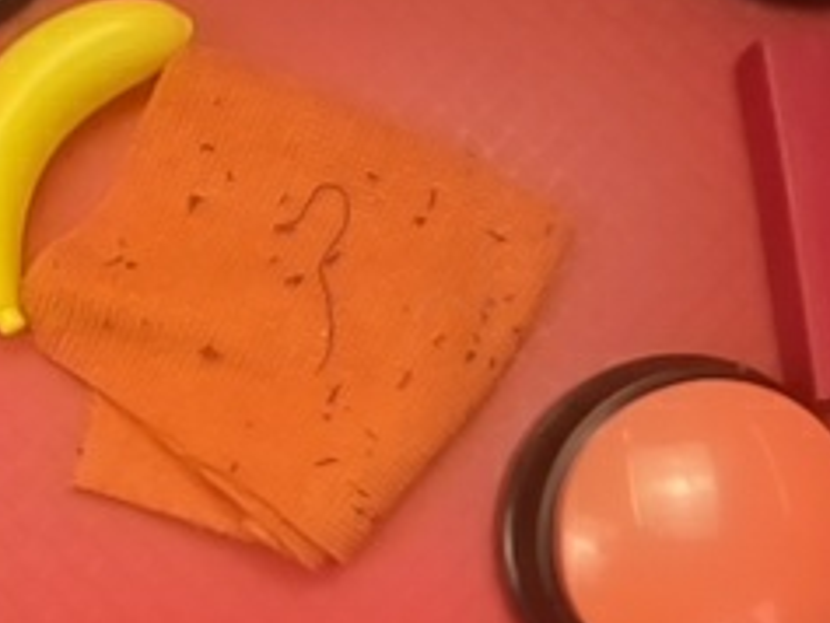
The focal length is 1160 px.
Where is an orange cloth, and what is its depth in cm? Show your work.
Pixel: (302, 309)
Endpoints: (65, 231), (481, 408)
Size in the image = √((481 − 65)² + (408 − 231)²) = 452 px
Physical size ≈ 11.0 cm
Distance from the camera = focal length × physical size ÷ size in the image = 1160 × 11.0 ÷ 452 = 28.2 cm
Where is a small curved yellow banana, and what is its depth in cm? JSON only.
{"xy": [43, 148], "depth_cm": 27.7}
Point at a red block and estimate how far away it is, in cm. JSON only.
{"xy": [828, 215], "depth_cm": 28.4}
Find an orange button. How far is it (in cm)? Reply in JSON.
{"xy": [709, 540], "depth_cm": 25.8}
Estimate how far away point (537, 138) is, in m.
0.297
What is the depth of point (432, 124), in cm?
29.7
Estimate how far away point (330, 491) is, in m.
0.271
